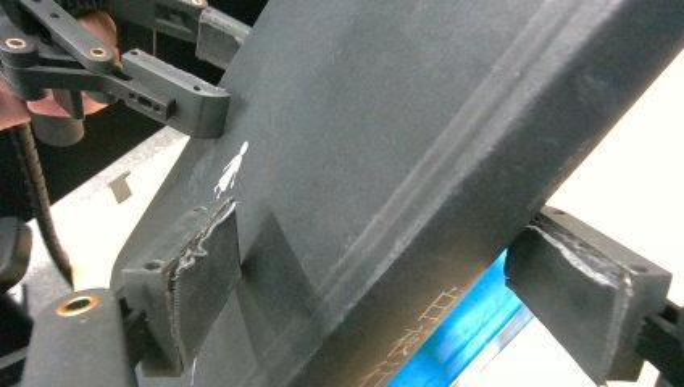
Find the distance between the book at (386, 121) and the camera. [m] 0.072 metres
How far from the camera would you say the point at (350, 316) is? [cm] 6.2 centimetres
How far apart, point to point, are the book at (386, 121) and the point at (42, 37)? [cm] 14.4 centimetres
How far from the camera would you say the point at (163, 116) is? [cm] 12.9 centimetres
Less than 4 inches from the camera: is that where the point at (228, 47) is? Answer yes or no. no
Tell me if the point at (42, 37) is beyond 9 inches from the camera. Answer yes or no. no
